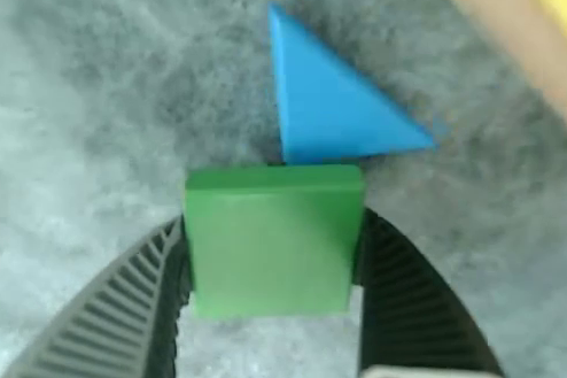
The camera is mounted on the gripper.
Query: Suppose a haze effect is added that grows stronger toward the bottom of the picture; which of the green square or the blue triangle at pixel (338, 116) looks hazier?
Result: the green square
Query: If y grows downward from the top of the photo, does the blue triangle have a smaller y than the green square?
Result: yes
